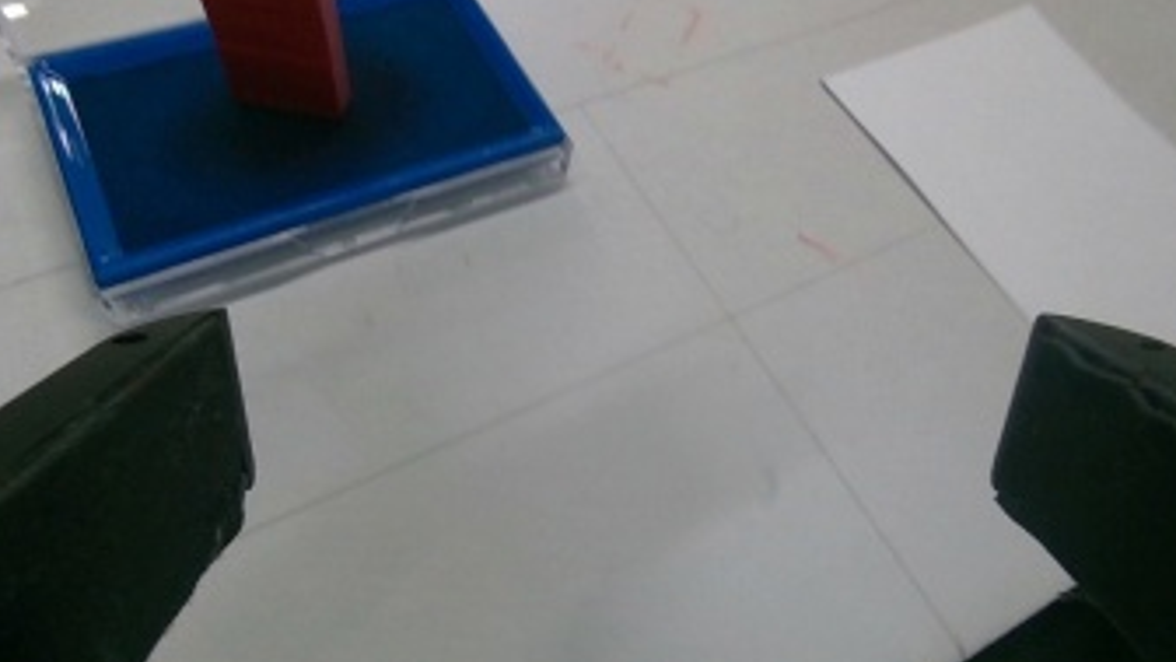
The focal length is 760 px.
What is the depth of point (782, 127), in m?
0.258
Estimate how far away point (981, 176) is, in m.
0.257
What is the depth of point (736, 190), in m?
0.243
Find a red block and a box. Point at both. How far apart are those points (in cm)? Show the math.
Red block: pixel (274, 22), depth ≈ 19.7 cm
Box: pixel (229, 194), depth ≈ 20.5 cm
Difference in the image plane ≈ 4.5 cm
Depth difference = 20.5 - 19.7 = 0.8 cm
Total distance = √(difference in the image plane² + depth difference²) = √(4.5² + 0.8²) = 4.6 cm
